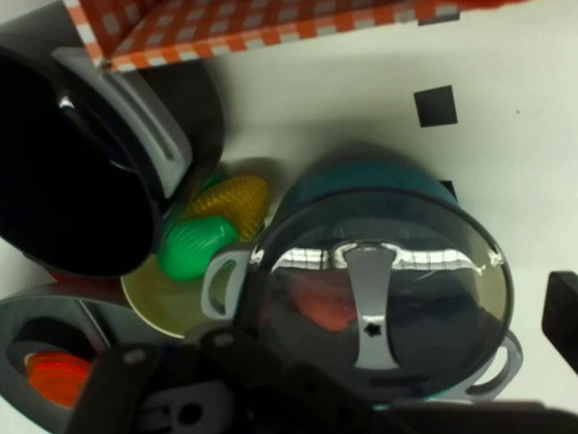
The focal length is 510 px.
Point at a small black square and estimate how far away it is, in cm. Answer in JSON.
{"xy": [434, 99], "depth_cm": 25.1}
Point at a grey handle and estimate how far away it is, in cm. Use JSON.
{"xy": [234, 254], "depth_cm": 22.6}
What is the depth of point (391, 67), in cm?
24.6
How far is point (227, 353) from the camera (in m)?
0.11
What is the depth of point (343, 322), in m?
0.23
